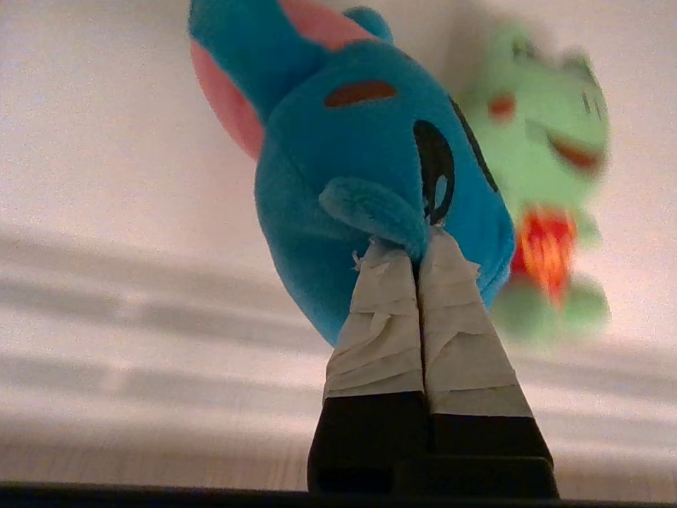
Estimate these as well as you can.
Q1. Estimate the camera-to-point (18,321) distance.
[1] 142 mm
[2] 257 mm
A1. [2] 257 mm

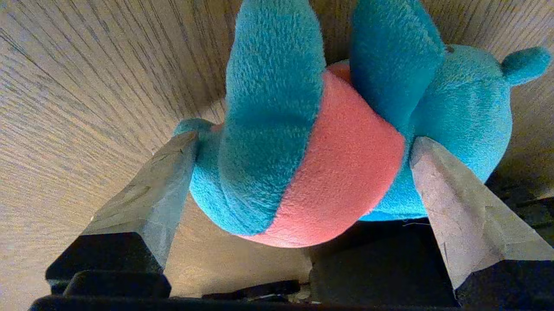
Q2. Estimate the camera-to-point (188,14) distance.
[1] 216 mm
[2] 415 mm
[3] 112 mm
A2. [3] 112 mm

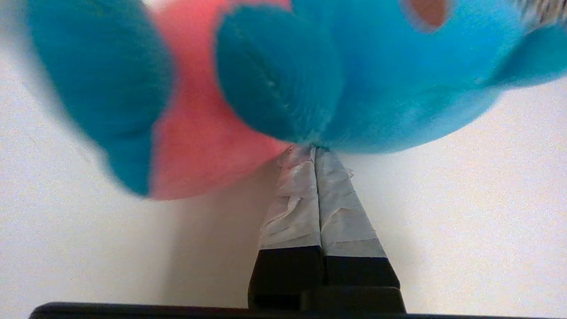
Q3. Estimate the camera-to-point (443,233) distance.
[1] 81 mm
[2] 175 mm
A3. [2] 175 mm

